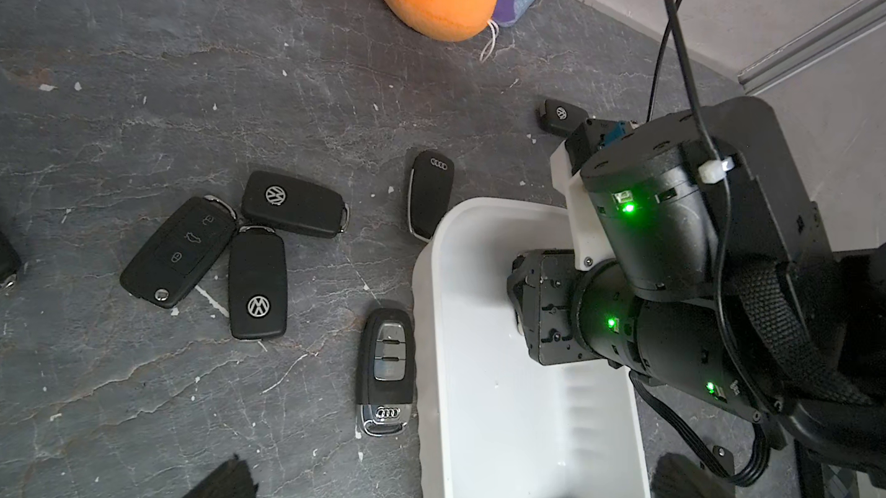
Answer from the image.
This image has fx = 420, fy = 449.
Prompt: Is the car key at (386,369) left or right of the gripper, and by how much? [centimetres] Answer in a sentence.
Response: Laterally, the car key at (386,369) lies away from the gripper tips by 4.6 centimetres to the left.

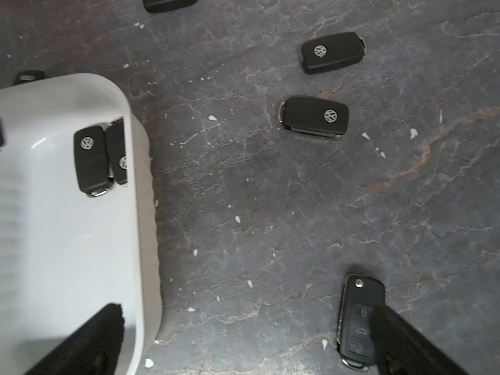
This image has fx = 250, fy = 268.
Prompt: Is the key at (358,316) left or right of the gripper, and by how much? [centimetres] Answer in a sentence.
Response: Laterally, the key at (358,316) lies away from the gripper tips by 9.0 centimetres to the right.

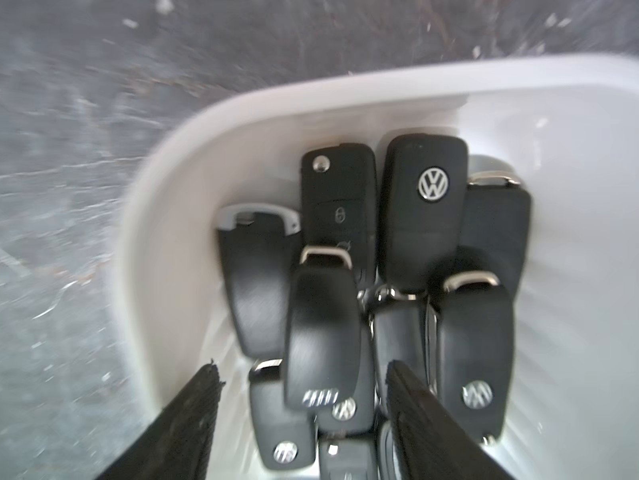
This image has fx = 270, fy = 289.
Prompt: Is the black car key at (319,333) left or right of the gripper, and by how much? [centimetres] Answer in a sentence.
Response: Laterally, the black car key at (319,333) lies away from the gripper tips by 0.7 centimetres to the right.

